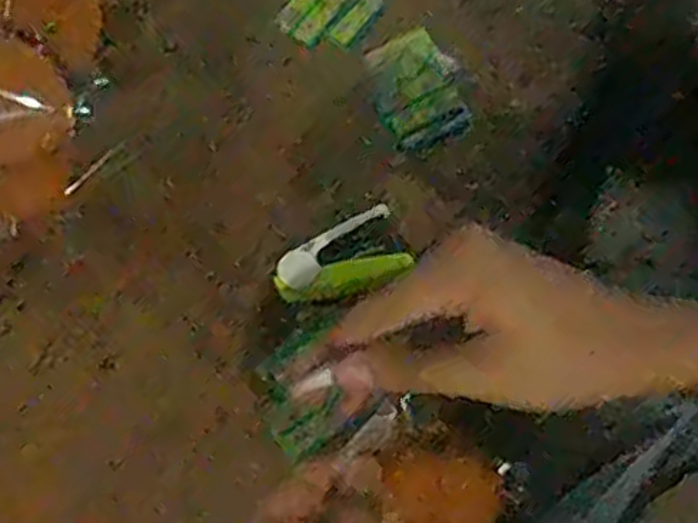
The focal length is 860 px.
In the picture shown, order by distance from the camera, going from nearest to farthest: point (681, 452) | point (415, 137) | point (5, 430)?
point (681, 452) → point (5, 430) → point (415, 137)

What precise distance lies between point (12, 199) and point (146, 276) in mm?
104

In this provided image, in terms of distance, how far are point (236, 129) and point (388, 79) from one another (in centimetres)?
11.0

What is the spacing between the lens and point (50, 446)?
1.722ft

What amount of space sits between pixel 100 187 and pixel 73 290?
0.073m

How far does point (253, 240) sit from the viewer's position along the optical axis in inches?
22.44

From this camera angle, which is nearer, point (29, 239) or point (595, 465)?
point (595, 465)

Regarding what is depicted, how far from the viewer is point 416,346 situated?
1.147 ft

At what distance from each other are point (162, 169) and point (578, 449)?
33.6cm

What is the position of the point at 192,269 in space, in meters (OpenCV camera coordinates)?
(-0.104, 0.005, 0.570)

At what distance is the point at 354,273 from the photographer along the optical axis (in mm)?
535

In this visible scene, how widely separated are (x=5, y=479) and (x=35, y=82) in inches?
10.25

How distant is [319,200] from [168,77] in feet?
0.453

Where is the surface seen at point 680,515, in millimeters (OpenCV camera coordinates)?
(148, 114, 384)

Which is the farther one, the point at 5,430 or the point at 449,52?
the point at 449,52

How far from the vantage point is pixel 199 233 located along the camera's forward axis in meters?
0.575

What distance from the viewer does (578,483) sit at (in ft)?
1.292

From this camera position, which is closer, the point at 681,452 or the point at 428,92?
the point at 681,452

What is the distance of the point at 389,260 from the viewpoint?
0.537 m

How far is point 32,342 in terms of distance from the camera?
21.82 inches

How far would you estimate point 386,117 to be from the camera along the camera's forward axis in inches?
23.22

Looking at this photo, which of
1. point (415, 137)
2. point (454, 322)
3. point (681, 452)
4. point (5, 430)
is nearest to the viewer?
point (454, 322)

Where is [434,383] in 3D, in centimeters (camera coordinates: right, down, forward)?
(3.5, 5.0, 35.3)
